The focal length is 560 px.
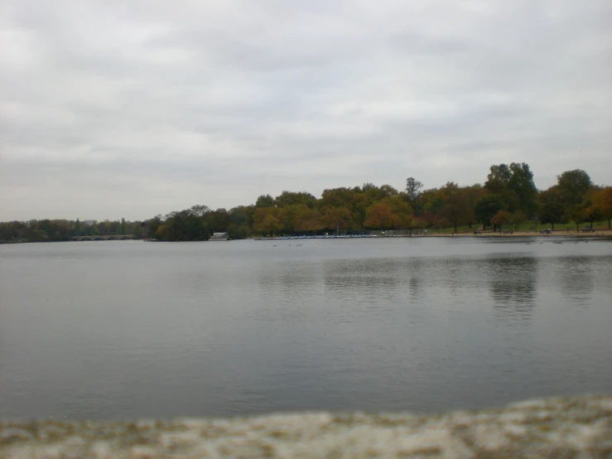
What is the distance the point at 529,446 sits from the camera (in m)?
6.93

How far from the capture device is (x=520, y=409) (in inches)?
349

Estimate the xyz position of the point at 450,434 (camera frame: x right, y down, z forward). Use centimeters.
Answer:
(195, 277, 757)

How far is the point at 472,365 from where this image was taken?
42.4 feet

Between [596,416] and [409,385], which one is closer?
[596,416]

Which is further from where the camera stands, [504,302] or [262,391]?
[504,302]

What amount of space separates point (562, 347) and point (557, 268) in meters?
26.3

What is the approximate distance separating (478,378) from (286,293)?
1779cm

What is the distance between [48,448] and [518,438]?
6.21 m

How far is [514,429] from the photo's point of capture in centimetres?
765

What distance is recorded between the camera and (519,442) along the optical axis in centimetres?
713

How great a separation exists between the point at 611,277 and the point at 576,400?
25.0 meters

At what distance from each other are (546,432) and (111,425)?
21.1 ft

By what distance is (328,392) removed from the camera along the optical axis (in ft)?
36.7

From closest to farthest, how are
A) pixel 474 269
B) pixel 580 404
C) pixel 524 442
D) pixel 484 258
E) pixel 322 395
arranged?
pixel 524 442 < pixel 580 404 < pixel 322 395 < pixel 474 269 < pixel 484 258

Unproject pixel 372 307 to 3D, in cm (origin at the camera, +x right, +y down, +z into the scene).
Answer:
(266, 314, 2252)

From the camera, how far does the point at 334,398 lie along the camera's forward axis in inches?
422

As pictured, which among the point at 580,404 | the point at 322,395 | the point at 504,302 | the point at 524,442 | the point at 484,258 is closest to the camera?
the point at 524,442

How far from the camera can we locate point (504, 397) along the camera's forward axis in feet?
34.3

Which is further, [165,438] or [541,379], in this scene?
[541,379]

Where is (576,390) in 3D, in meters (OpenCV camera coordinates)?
(5.18, 3.08, 10.73)

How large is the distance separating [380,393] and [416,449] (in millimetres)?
4038

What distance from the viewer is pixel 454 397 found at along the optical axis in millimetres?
10617
